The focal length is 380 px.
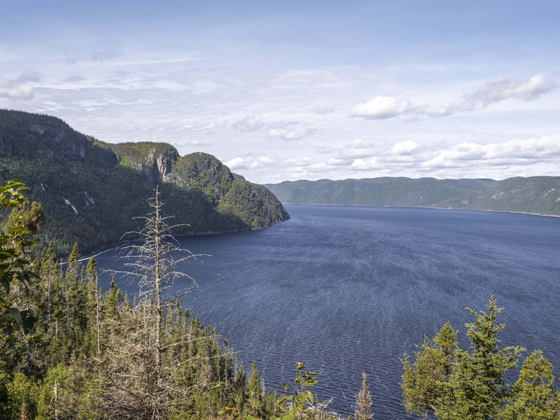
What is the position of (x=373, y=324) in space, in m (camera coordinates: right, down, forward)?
(18.79, 23.09, 76.96)

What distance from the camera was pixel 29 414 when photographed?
24861 mm

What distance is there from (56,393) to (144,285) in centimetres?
889

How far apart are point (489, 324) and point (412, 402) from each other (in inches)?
679

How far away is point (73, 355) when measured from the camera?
4151cm

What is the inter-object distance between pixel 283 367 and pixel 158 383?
5462 cm

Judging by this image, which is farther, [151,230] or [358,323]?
[358,323]

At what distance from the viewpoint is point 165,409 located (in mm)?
11176

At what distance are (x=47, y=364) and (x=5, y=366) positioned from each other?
50579mm

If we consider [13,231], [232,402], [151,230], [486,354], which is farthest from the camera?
[486,354]

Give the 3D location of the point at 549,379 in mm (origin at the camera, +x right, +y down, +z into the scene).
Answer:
(18322, 11617, 26631)

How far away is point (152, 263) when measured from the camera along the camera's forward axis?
43.8 ft

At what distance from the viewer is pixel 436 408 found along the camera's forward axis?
34.4 metres

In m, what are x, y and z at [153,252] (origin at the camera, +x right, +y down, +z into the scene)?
(-4.17, 1.38, 12.11)

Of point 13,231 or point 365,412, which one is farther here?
point 365,412

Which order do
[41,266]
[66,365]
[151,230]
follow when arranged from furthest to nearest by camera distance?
[41,266], [66,365], [151,230]

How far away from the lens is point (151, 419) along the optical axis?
427 inches

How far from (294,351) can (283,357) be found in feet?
7.88

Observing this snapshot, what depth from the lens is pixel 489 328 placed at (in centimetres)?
2500

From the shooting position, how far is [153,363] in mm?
11358

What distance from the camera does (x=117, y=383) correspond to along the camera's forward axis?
35.8 ft

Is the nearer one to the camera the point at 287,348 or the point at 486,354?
the point at 486,354

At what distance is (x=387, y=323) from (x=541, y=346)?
25.0m
